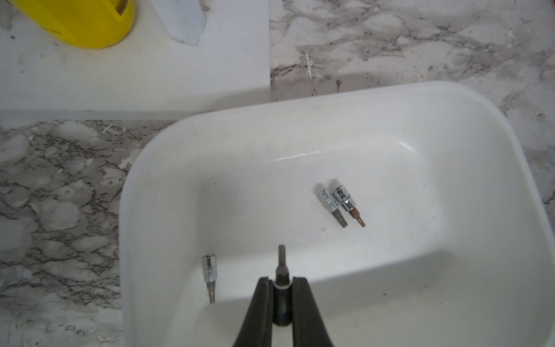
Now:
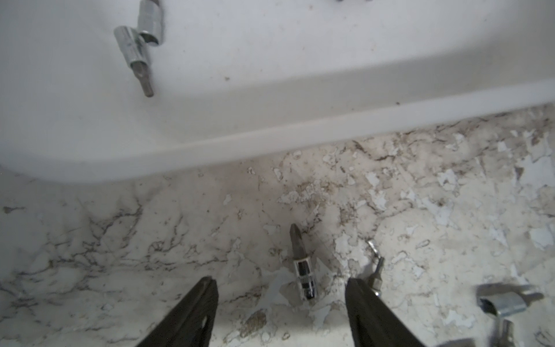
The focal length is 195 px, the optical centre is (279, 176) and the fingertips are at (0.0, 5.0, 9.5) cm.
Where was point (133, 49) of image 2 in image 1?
[211, 273]
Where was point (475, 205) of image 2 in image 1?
out of view
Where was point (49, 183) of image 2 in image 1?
out of view
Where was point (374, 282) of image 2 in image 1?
out of view
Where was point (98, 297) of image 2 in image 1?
out of view
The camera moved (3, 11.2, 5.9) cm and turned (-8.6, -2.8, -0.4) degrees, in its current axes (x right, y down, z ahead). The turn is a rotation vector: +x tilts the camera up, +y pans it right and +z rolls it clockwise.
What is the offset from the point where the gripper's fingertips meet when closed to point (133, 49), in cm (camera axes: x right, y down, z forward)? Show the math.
Same point in image 1: (211, 273)
Lens distortion: small, but non-square pixels can throw off triangulation
Estimated depth: about 10.3 cm
Right of the camera: about -7.8 cm
Down from the camera: about -6.3 cm
Offset = (right, down, depth) - fingertips = (-7.8, -6.3, 10.3) - (0.0, 5.0, 9.5) = (-7.8, -11.3, 0.8) cm
Between the fingers? no
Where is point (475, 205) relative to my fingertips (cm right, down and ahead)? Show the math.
Same point in image 1: out of view, so can't triangulate
Estimated depth: about 11.5 cm
Right of the camera = (x - centre x) * depth / focal length = (475 - 279) * 11.5 / 195 = 11.6 cm
Down from the camera = (y - centre y) * depth / focal length = (205 - 176) * 11.5 / 195 = 1.7 cm
Offset = (right, down, depth) - fingertips = (11.6, 1.7, 11.5) - (0.0, 5.0, 9.5) = (11.6, -3.3, 2.0) cm
Between the fingers? no
